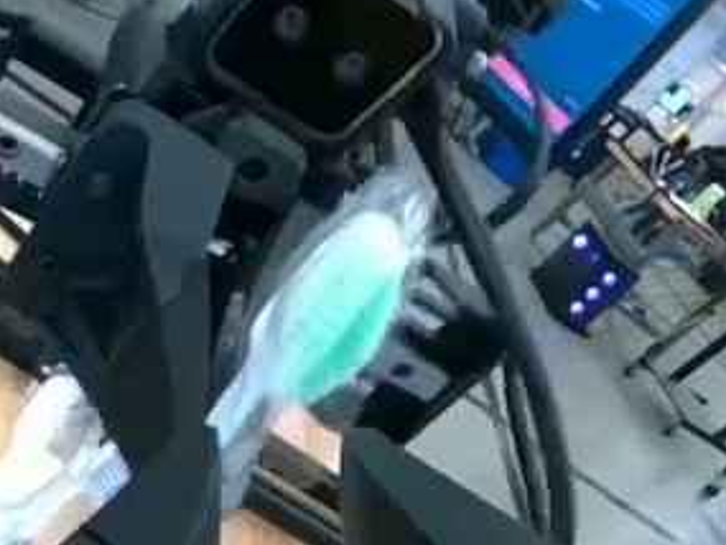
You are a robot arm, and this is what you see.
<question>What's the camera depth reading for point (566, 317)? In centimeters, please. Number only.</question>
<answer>498.7</answer>
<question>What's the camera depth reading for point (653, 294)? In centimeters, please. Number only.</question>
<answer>529.1</answer>
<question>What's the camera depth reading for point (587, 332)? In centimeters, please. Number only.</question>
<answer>521.3</answer>
